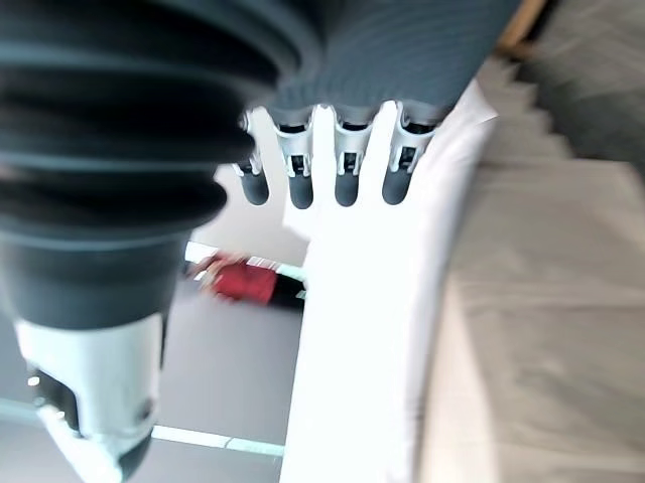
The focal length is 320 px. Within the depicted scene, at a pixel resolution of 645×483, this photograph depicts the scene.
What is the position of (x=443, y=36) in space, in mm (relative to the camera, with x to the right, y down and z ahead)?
(30, -47, 68)

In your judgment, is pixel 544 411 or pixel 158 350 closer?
pixel 158 350

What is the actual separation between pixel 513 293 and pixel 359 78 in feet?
1.269

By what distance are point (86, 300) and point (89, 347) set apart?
13 mm

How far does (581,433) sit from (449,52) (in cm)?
34.5

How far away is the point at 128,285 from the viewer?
0.065m

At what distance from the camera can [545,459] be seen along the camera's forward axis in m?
0.271

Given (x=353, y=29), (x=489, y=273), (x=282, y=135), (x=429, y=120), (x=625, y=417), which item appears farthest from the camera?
(x=489, y=273)

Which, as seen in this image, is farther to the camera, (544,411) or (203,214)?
(544,411)

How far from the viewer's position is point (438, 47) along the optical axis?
0.230ft

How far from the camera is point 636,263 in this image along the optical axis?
420mm

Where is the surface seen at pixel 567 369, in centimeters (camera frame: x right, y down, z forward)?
(25.4, 11.0, 30.7)

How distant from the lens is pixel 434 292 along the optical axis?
41.1 centimetres

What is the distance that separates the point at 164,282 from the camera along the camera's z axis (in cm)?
7.2

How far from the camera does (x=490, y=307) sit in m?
0.378

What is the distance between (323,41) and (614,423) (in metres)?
0.378

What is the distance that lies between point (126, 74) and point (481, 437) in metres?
0.387

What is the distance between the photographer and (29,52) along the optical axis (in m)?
0.041

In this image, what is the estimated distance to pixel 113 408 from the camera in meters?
0.078

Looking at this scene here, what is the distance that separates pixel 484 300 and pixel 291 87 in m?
0.389

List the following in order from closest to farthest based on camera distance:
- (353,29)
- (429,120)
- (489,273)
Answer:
(353,29) < (429,120) < (489,273)

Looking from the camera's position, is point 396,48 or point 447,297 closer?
point 396,48

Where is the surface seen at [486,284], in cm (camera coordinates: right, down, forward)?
(22.5, 3.5, 39.6)
